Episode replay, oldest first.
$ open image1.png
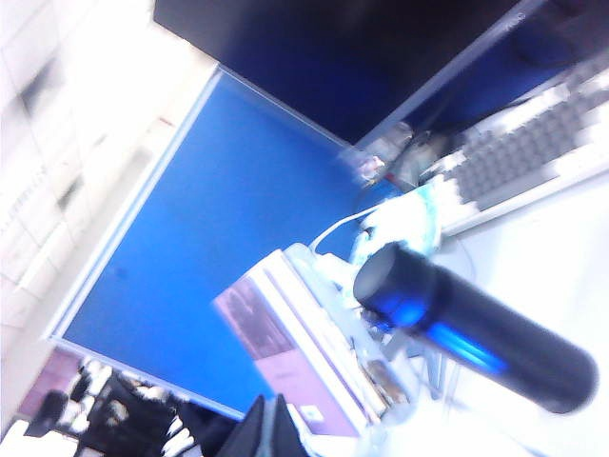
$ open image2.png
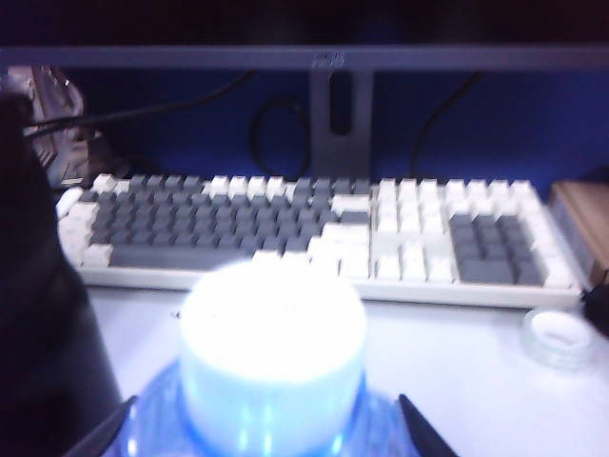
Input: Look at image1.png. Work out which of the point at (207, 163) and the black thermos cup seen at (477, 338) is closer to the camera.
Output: The black thermos cup seen at (477, 338)
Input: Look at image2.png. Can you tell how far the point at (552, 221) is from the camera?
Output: 452 mm
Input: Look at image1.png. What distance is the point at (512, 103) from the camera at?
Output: 674 mm
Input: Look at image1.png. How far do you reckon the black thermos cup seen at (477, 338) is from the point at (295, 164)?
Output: 632 mm
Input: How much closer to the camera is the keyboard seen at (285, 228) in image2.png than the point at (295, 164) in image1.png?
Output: 547 mm
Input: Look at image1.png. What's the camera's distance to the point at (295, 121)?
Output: 936 mm
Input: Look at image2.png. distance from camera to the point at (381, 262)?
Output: 337 mm
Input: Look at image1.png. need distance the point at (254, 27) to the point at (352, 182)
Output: 457 mm
